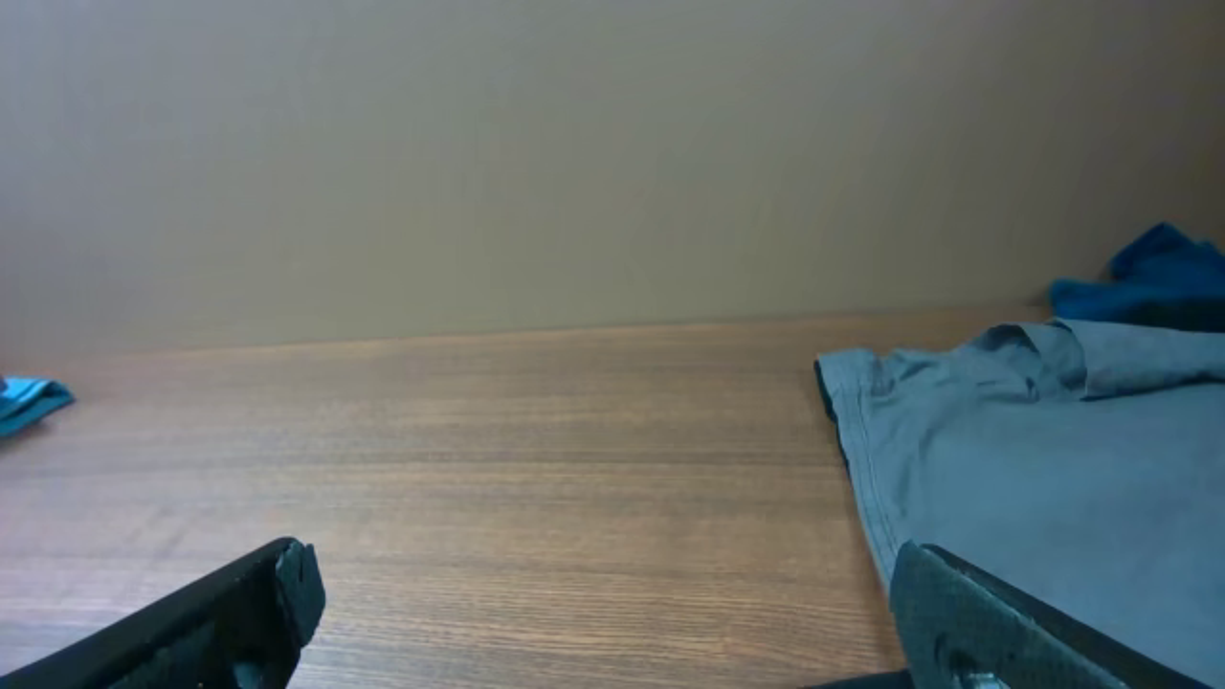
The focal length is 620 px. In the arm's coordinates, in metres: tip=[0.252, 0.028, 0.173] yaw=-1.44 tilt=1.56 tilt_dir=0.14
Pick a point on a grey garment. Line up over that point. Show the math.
Grey garment: at (1036, 439)
Spot straight below the gripper: below the image
Gap right in the image ≈ 0.243 m
Gap up in the image ≈ 0.250 m
Image right, in the arm's axes = (cos(yaw), sin(yaw)) = (cos(-1.44), sin(-1.44)) = (0.130, -0.991)
Image up, in the arm's axes = (-sin(yaw), cos(yaw)) = (0.991, 0.130)
Move = gap right × image right + gap up × image up = 0.243 × (0.130, -0.991) + 0.250 × (0.991, 0.130) = (0.279, -0.208) m
New position = tip + move = (0.252, 0.028) + (0.279, -0.208) = (0.531, -0.180) m
Distance to move = √(0.279² + (-0.208)²) = 0.348 m
Lined up before moving (within 0.02 m)? 0.348 ≥ 0.02, so no
